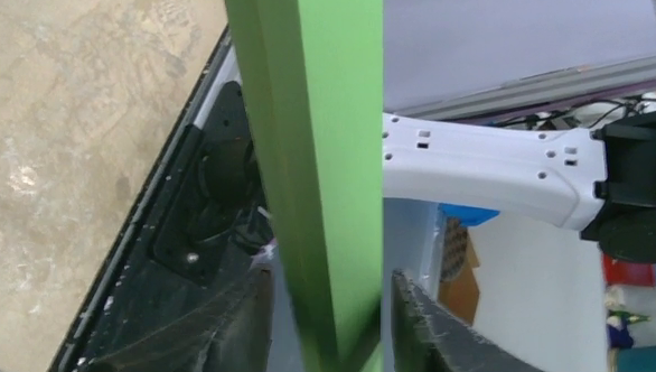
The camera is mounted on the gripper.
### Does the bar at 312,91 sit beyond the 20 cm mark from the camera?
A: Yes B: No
B

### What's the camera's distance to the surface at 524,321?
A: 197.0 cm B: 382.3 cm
A

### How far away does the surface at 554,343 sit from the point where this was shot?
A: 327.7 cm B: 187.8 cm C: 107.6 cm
B

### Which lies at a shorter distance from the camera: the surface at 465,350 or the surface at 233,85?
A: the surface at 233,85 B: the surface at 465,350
B

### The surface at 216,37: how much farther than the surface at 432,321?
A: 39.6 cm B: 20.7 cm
A

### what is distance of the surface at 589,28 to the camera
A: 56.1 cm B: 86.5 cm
A

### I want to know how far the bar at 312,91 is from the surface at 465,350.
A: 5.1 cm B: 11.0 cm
A

